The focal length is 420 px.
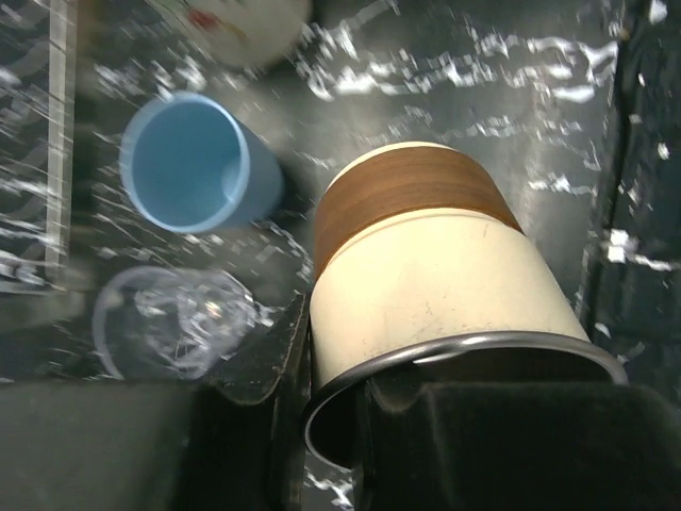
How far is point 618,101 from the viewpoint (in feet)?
0.936

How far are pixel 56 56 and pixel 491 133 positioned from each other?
0.379 metres

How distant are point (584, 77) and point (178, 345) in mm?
376

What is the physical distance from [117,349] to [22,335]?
18.0 centimetres

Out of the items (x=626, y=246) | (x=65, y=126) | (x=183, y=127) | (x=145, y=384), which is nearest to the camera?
(x=145, y=384)

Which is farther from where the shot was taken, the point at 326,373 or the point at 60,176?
the point at 60,176

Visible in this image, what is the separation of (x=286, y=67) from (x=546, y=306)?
300 mm

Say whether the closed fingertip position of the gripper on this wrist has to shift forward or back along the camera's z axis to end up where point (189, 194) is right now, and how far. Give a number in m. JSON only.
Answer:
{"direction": "forward", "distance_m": 0.146}

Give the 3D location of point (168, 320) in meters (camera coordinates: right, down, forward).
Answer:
(-0.142, 0.054, 0.359)

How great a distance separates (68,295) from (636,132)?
1.370ft

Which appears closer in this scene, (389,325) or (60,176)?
(389,325)

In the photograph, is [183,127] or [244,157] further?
[183,127]

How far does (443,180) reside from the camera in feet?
0.376

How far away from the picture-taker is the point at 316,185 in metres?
0.329

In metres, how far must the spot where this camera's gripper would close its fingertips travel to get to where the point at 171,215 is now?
0.155

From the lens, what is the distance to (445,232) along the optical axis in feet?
0.323

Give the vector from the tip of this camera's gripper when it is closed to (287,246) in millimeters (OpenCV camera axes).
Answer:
(-34, -28, 187)

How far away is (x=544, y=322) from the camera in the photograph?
0.277 feet

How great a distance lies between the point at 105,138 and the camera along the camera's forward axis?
36.3 centimetres

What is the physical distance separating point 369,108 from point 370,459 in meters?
0.299

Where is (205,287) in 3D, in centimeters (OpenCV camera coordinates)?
(-10.7, 2.5, 35.2)

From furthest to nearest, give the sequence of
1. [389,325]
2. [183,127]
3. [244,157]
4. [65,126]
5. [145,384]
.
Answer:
[65,126] → [183,127] → [244,157] → [389,325] → [145,384]

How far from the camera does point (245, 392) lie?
0.069 m

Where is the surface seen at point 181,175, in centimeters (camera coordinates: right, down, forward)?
(-10.5, -5.8, 28.9)

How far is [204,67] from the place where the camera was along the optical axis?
1.123ft

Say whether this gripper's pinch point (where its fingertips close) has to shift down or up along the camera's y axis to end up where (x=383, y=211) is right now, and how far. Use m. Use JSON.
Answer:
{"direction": "up", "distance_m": 0.031}

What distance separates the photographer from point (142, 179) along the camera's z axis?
0.253m
